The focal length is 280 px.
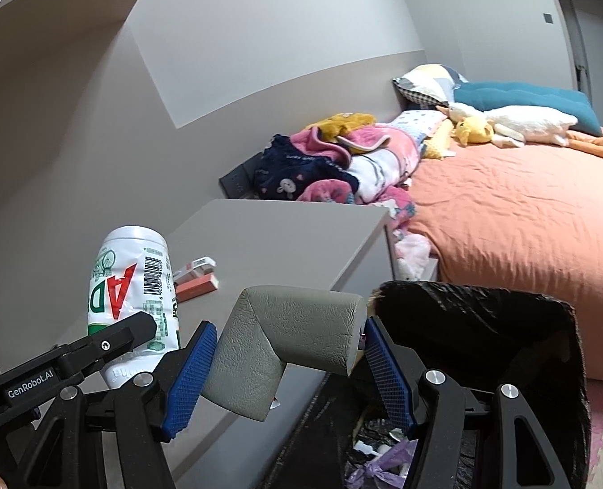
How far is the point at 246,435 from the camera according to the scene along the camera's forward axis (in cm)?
23.6

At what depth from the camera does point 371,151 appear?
816 mm

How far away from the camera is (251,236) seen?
467mm

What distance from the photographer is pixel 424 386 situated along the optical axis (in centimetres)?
7.0

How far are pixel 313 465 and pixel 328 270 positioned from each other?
257 millimetres

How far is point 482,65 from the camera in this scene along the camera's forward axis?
170.2cm

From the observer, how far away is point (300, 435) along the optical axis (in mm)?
259

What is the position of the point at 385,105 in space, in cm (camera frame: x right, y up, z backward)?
(49.0, 80.9, -139.6)

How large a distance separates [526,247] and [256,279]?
705 mm

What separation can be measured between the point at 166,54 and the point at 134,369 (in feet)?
2.40

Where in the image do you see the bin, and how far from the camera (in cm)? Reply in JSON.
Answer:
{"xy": [490, 325], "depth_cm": 31.1}

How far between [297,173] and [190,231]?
297 mm

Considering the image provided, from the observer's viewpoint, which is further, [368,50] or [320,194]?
[368,50]

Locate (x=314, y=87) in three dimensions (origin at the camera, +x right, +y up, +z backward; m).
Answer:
(0.055, 0.609, -0.943)

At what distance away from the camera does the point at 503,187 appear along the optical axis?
769mm

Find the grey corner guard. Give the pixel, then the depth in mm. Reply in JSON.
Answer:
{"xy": [284, 338], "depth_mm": 103}

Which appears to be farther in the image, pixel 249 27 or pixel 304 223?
pixel 249 27

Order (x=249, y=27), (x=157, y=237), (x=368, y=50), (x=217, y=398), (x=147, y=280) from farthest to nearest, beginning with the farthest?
(x=368, y=50)
(x=249, y=27)
(x=157, y=237)
(x=147, y=280)
(x=217, y=398)

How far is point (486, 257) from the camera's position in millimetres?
618
